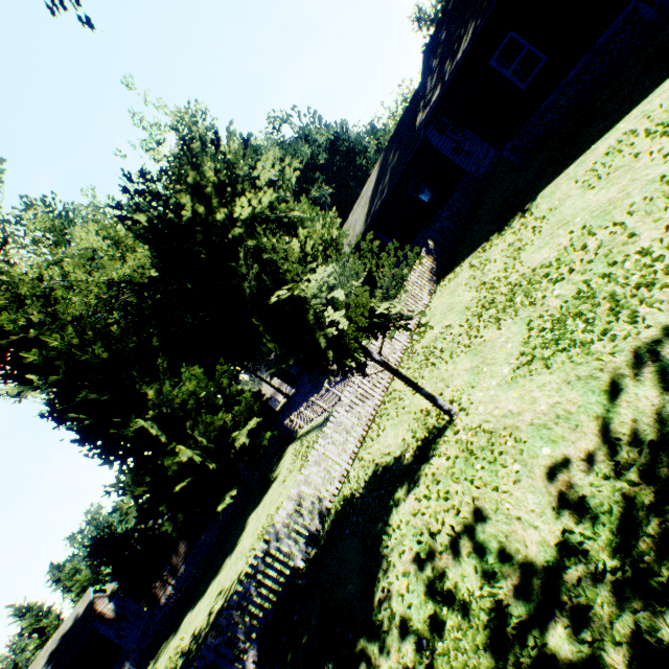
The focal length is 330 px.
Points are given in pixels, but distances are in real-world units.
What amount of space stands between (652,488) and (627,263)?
3.24m

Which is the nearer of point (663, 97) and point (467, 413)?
point (467, 413)

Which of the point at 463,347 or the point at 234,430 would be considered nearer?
the point at 463,347

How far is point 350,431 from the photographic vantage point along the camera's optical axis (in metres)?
10.4

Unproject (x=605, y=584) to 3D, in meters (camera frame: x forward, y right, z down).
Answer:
(3.03, 2.46, 2.27)

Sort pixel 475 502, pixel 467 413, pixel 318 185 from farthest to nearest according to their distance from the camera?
pixel 318 185
pixel 467 413
pixel 475 502

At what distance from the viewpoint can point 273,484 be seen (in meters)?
20.7

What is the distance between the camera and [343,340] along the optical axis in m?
5.63

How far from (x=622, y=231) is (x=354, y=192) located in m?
40.7

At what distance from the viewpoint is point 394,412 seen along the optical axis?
970 centimetres

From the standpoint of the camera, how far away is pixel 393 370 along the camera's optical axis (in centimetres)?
647

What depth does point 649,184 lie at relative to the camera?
5.61 m

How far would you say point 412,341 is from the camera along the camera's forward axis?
12.5 meters

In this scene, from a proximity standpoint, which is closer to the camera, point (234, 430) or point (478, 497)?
point (478, 497)

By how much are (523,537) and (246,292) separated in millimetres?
4783

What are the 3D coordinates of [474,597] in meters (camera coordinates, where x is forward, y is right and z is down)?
(4.09, 1.70, 3.21)

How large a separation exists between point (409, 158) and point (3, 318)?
24659 millimetres

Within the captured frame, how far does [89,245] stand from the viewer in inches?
752

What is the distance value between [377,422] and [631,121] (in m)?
9.65

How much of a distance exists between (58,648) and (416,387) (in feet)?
121

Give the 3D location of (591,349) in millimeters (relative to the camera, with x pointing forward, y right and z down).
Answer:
(4531, 3476, 205)

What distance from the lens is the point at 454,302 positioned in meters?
11.0

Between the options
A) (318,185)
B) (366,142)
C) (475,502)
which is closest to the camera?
(475,502)
